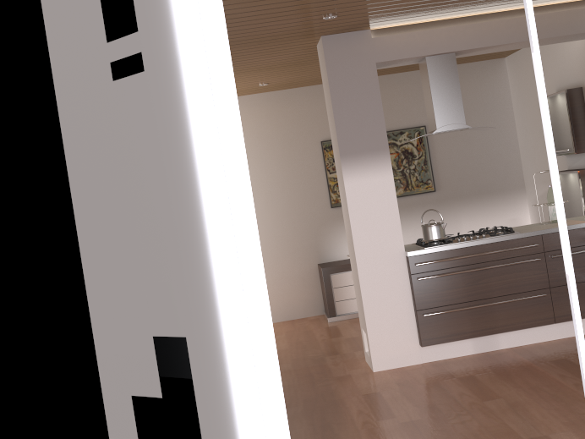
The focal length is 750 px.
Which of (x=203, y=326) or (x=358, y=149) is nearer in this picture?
(x=203, y=326)

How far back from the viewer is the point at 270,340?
2.51 meters

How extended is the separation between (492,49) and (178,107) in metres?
4.39

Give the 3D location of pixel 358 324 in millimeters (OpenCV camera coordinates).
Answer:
(697, 1112, 8018)

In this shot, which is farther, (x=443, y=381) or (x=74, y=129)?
(x=443, y=381)

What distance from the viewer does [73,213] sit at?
2.43 m

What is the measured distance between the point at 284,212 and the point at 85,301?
6462mm

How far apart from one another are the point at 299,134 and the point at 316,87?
599 millimetres

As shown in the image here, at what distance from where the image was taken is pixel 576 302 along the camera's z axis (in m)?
2.56

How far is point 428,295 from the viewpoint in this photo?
5929 millimetres

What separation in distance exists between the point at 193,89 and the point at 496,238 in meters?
4.06

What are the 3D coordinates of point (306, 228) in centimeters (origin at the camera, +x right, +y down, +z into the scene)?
(17, 11, 889)

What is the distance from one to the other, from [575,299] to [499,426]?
2048mm

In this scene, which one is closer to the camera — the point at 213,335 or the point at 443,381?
the point at 213,335

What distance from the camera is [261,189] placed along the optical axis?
8.84m

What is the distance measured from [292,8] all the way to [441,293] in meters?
2.55

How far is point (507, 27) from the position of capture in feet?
19.6

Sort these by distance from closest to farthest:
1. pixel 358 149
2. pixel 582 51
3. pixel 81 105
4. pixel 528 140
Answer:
pixel 81 105 → pixel 358 149 → pixel 582 51 → pixel 528 140

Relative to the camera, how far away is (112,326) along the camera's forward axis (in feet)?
8.03

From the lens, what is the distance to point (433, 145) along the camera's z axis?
8932 mm

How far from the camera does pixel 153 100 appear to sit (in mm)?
2428

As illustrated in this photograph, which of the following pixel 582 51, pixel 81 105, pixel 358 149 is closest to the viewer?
pixel 81 105

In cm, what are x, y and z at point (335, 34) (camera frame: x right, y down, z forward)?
(34, -147, 589)
